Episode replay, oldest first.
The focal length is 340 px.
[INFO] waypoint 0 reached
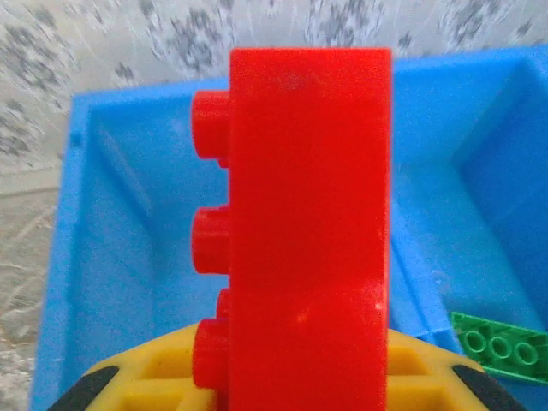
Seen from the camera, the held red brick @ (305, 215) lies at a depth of 4.5 centimetres.
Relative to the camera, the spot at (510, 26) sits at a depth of 29.5 centimetres.
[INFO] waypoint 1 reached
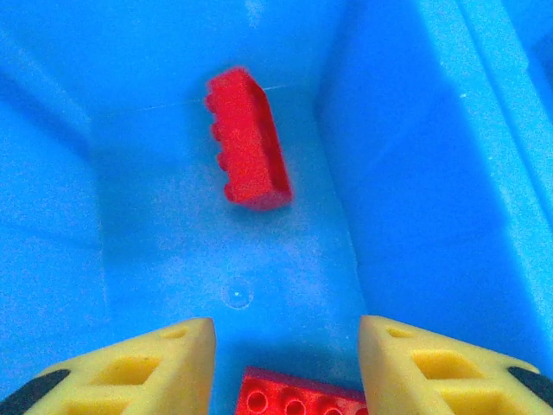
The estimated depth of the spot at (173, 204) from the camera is 17.9 centimetres.
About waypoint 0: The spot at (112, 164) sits 21.2 centimetres from the camera.
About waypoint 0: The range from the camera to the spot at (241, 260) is 4.5 centimetres.
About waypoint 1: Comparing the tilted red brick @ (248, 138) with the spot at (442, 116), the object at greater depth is the tilted red brick @ (248, 138).
